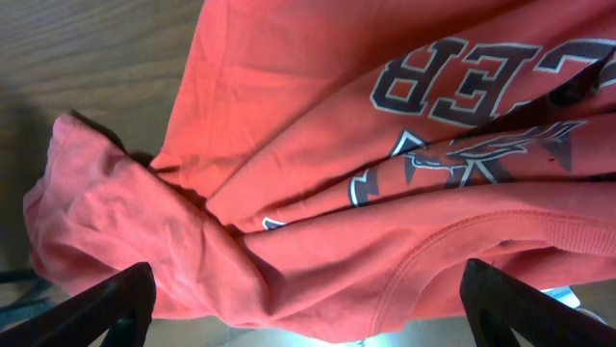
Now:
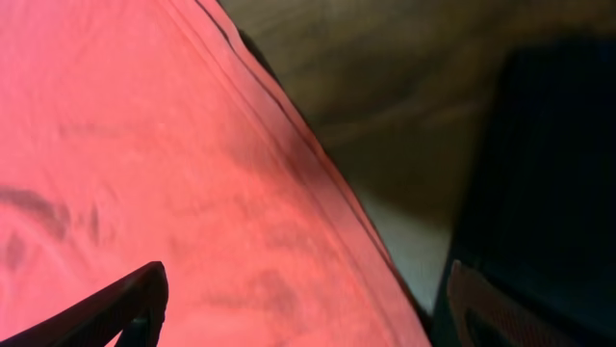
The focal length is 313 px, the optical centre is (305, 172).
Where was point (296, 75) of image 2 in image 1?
out of view
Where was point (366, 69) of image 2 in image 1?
out of view
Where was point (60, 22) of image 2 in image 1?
out of view
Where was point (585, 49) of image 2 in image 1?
out of view
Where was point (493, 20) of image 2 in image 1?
out of view
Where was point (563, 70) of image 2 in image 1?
out of view
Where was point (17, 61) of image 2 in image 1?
out of view
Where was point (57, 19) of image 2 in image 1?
out of view
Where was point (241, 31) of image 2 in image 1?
out of view
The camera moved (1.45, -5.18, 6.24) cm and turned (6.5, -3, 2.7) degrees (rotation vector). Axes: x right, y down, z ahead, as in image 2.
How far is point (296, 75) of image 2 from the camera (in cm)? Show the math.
Match in image 1: out of view, so can't triangulate
Depth by eye ≈ 16.7 cm
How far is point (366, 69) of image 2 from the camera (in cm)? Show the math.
Match in image 1: out of view, so can't triangulate
Depth by eye ≈ 15.6 cm
